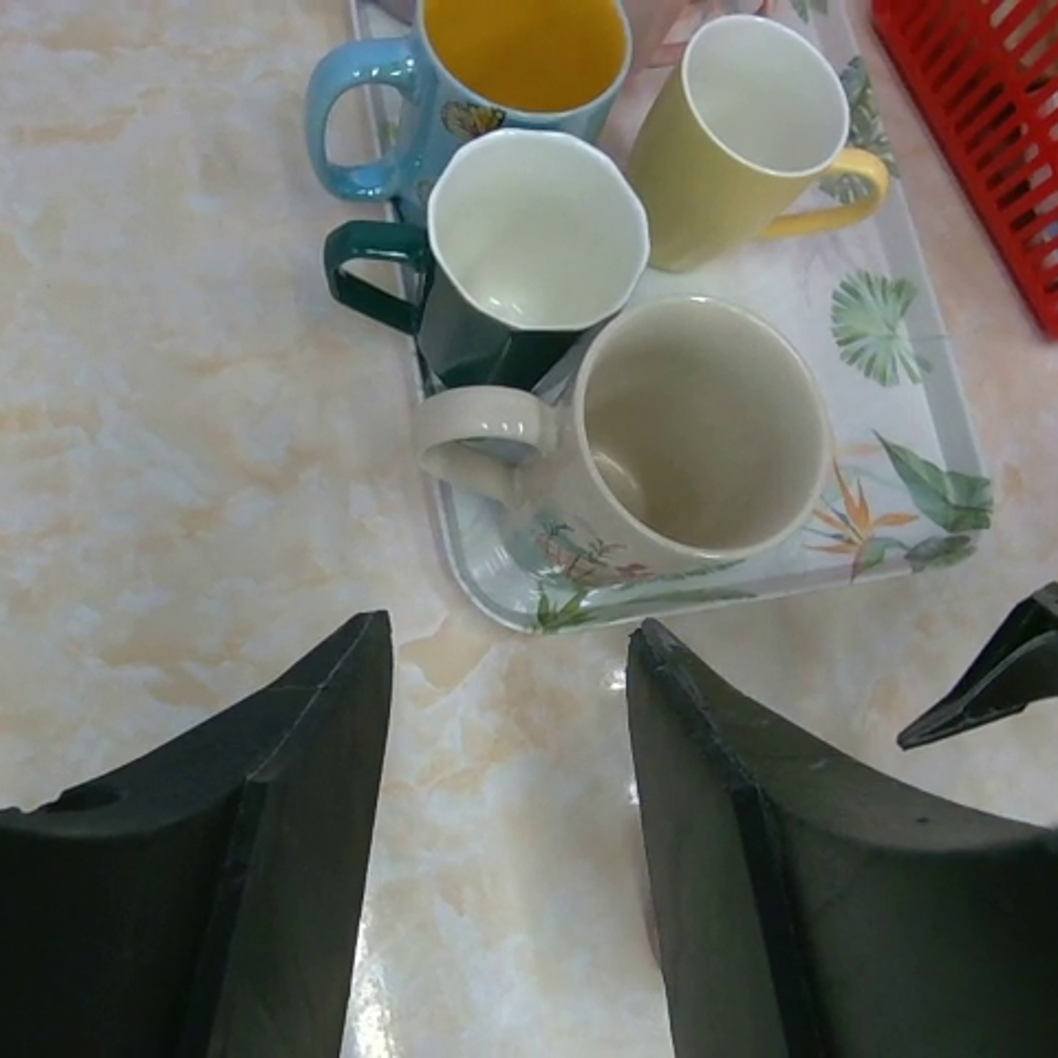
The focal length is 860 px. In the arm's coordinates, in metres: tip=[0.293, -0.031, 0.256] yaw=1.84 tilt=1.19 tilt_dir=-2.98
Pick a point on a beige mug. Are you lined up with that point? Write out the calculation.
Beige mug: at (679, 457)
Where the gripper would land if lowered straight down: (372, 735)
Gap right in the image ≈ 0.118 m
Gap up in the image ≈ 0.114 m
Image right, in the arm's axes = (cos(yaw), sin(yaw)) = (cos(1.84), sin(1.84)) = (-0.266, 0.964)
Image up, in the arm's axes = (-sin(yaw), cos(yaw)) = (-0.964, -0.266)
Move = gap right × image right + gap up × image up = 0.118 × (-0.266, 0.964) + 0.114 × (-0.964, -0.266) = (-0.141, 0.083) m
New position = tip + move = (0.293, -0.031) + (-0.141, 0.083) = (0.152, 0.052) m
Length of the move = √((-0.141)² + 0.083²) = 0.164 m
Lined up (within 0.02 m)? 0.164 ≥ 0.02, so no
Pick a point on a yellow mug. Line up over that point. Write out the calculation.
Yellow mug: at (743, 131)
Where the gripper would land if lowered straight down: (372, 735)
Gap right in the image ≈ 0.152 m
Gap up in the image ≈ 0.272 m
Image right, in the arm's axes = (cos(yaw), sin(yaw)) = (cos(1.84), sin(1.84)) = (-0.266, 0.964)
Image up, in the arm's axes = (-sin(yaw), cos(yaw)) = (-0.964, -0.266)
Move = gap right × image right + gap up × image up = 0.152 × (-0.266, 0.964) + 0.272 × (-0.964, -0.266) = (-0.303, 0.074) m
New position = tip + move = (0.293, -0.031) + (-0.303, 0.074) = (-0.010, 0.043) m
Length of the move = √((-0.303)² + 0.074²) = 0.312 m
Lined up already (within 0.02 m)? 0.312 ≥ 0.02, so no
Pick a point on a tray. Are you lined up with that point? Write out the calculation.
Tray: at (907, 505)
Where the gripper would land if lowered straight down: (372, 735)
Gap right in the image ≈ 0.283 m
Gap up in the image ≈ 0.126 m
Image right, in the arm's axes = (cos(yaw), sin(yaw)) = (cos(1.84), sin(1.84)) = (-0.266, 0.964)
Image up, in the arm's axes = (-sin(yaw), cos(yaw)) = (-0.964, -0.266)
Move = gap right × image right + gap up × image up = 0.283 × (-0.266, 0.964) + 0.126 × (-0.964, -0.266) = (-0.197, 0.239) m
New position = tip + move = (0.293, -0.031) + (-0.197, 0.239) = (0.096, 0.208) m
Length of the move = √((-0.197)² + 0.239²) = 0.310 m
Lined up (within 0.02 m)? 0.310 ≥ 0.02, so no
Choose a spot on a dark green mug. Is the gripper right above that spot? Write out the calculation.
Dark green mug: at (527, 254)
Where the gripper would land if lowered straight down: (372, 735)
Gap right in the image ≈ 0.043 m
Gap up in the image ≈ 0.180 m
Image right, in the arm's axes = (cos(yaw), sin(yaw)) = (cos(1.84), sin(1.84)) = (-0.266, 0.964)
Image up, in the arm's axes = (-sin(yaw), cos(yaw)) = (-0.964, -0.266)
Move = gap right × image right + gap up × image up = 0.043 × (-0.266, 0.964) + 0.180 × (-0.964, -0.266) = (-0.185, -0.006) m
New position = tip + move = (0.293, -0.031) + (-0.185, -0.006) = (0.108, -0.037) m
Length of the move = √((-0.185)² + (-0.006)²) = 0.185 m
Lined up (within 0.02 m)? 0.185 ≥ 0.02, so no
